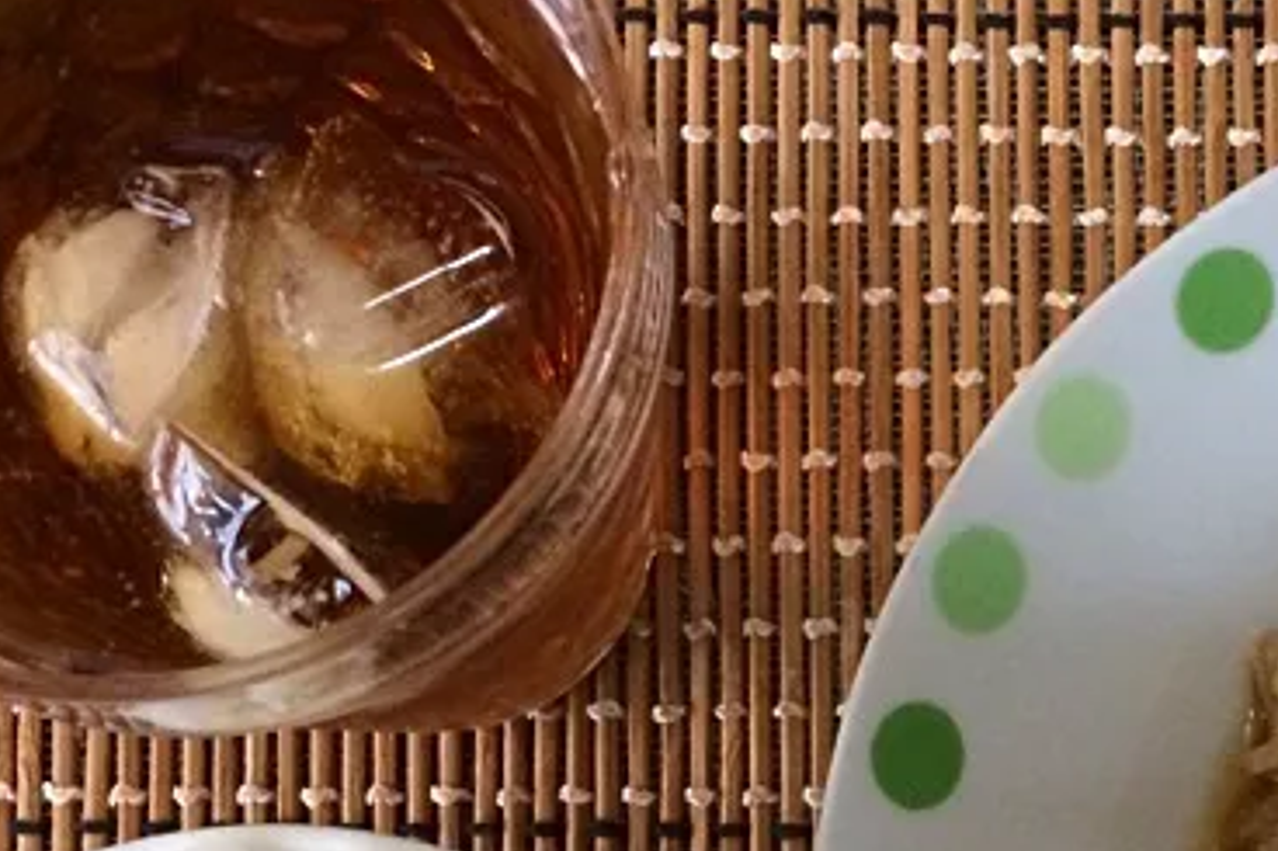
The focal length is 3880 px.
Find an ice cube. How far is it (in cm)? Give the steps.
Position in the image: (369, 310)
Edge pixels: (352, 116), (387, 498)
Apparent span = √((387 − 352)² + (498 − 116)²) = 384 px
Real span ≈ 3.8 cm
Distance = focal length × real span / apparent span = 3880 × 3.8 / 384 = 38.4 cm
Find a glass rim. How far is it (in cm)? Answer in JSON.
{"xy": [519, 488], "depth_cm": 35.5}
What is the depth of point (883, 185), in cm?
43.4
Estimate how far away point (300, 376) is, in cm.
37.8
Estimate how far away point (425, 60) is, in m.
0.387
